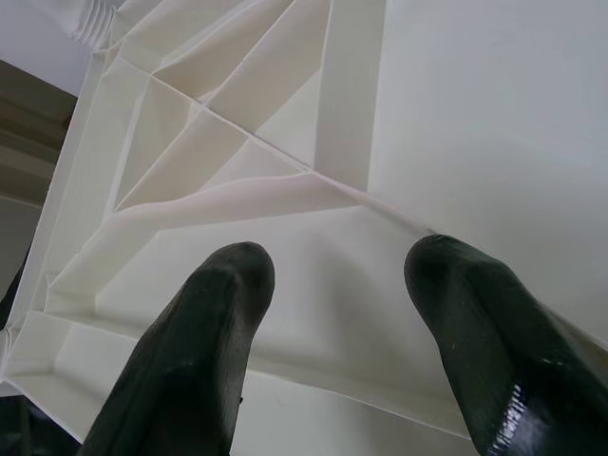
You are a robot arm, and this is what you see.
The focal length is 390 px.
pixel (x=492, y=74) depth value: 0.129 m
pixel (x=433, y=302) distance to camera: 0.087 m
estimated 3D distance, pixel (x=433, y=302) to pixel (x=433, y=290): 0.004 m
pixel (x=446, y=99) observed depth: 0.137 m
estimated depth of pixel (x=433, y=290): 0.085 m
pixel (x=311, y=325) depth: 0.133 m
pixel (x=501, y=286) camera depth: 0.067 m
